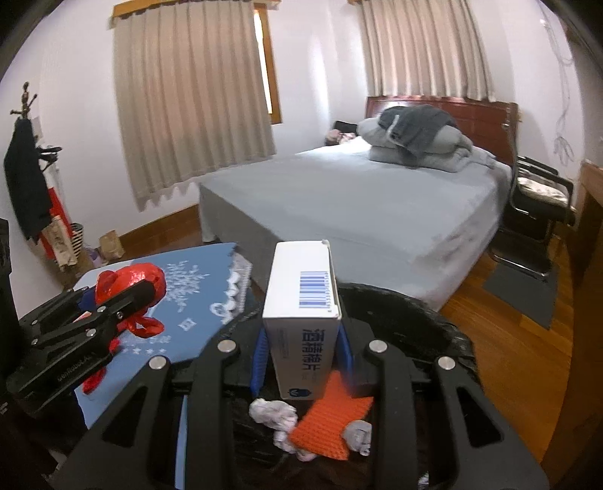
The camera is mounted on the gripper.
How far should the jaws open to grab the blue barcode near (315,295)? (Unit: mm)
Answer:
13 mm.
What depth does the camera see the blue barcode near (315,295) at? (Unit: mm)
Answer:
102 mm.
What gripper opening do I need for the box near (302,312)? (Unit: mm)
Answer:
33 mm.
